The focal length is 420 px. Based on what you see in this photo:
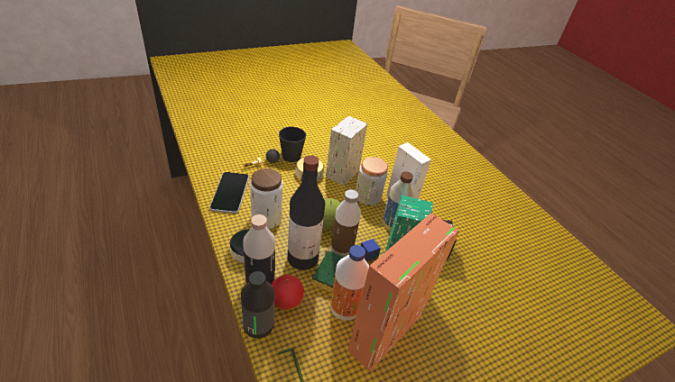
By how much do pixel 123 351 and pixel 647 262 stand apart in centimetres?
235.1

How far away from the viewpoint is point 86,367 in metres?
1.388

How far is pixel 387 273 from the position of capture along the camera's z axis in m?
0.653

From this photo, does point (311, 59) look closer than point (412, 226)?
No

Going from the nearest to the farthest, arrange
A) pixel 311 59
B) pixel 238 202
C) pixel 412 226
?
pixel 412 226, pixel 238 202, pixel 311 59

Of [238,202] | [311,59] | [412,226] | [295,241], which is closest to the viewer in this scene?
[412,226]

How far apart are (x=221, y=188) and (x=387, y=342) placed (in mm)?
623

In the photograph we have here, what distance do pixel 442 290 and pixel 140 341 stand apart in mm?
1110

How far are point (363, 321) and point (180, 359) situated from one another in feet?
3.206

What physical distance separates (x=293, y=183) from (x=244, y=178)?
14.2 cm

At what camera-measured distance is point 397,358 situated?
0.846 meters

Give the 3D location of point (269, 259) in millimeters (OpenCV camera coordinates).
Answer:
(-141, 143, 859)

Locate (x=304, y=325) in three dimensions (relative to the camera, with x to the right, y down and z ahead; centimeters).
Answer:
(-6.9, 28.5, 87.7)

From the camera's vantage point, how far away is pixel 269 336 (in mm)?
850

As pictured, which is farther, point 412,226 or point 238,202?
point 238,202

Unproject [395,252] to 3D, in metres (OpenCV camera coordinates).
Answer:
(0.096, 0.102, 0.687)

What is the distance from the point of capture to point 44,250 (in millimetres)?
1716

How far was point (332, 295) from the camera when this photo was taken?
0.882 metres

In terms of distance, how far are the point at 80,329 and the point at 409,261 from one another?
4.487 feet

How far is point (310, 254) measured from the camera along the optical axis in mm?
951

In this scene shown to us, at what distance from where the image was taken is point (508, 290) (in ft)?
3.300

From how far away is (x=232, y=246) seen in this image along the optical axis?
0.969 meters

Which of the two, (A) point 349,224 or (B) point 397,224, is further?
(A) point 349,224
